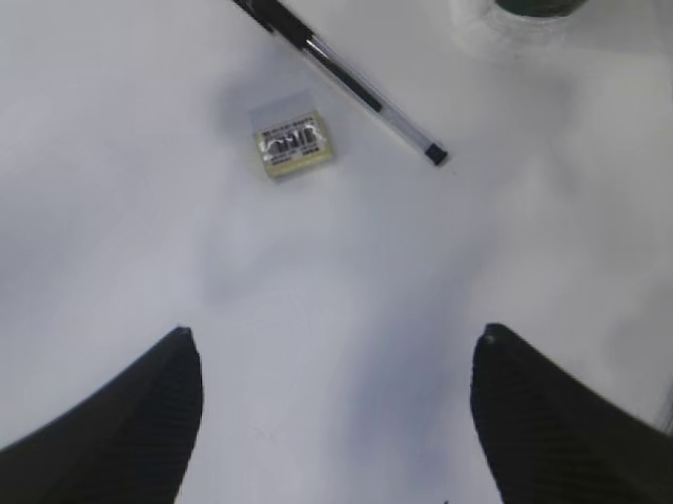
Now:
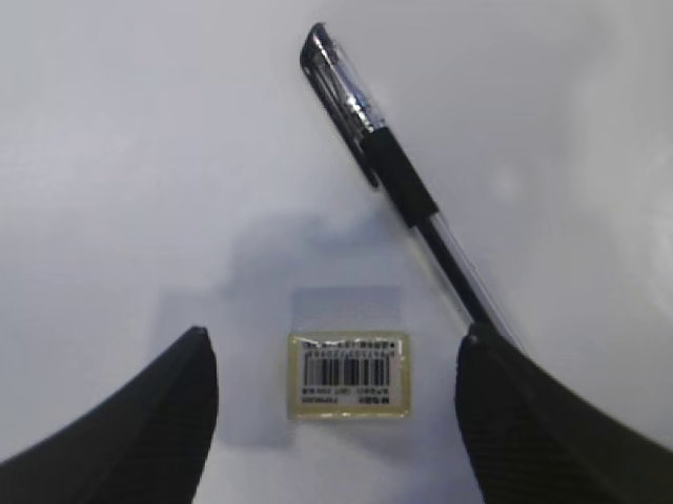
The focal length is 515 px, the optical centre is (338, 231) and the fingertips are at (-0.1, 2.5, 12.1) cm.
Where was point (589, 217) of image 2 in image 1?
out of view
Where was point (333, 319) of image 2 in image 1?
[274, 116]
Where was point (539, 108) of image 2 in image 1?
out of view
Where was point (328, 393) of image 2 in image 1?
[285, 155]
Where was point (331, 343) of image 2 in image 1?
[277, 129]
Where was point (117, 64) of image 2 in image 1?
out of view
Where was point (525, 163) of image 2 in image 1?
out of view
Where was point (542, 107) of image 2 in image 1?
out of view
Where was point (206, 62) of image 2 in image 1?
out of view
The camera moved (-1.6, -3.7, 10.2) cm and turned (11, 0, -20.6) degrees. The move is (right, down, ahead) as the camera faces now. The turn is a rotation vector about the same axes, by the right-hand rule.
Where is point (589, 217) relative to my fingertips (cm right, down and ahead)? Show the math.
In image 1: out of view, so can't triangulate
Depth by eye ≈ 15.4 cm
Right of the camera = (x − centre x) × depth / focal length = (589 − 338) × 15.4 / 515 = 7.5 cm
Down from the camera = (y − centre y) × depth / focal length = (217 − 231) × 15.4 / 515 = -0.4 cm
Offset = (right, down, depth) − fingertips = (7.5, -0.4, 15.4) − (-0.1, 2.5, 12.1) = (7.6, -2.9, 3.3) cm
Between the fingers? no
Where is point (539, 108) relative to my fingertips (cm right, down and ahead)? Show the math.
In image 1: out of view, so can't triangulate
Depth by eye ≈ 16.0 cm
Right of the camera = (x − centre x) × depth / focal length = (539 − 338) × 16.0 / 515 = 6.2 cm
Down from the camera = (y − centre y) × depth / focal length = (108 − 231) × 16.0 / 515 = -3.8 cm
Offset = (right, down, depth) − fingertips = (6.2, -3.8, 16.0) − (-0.1, 2.5, 12.1) = (6.3, -6.3, 3.9) cm
Between the fingers? no
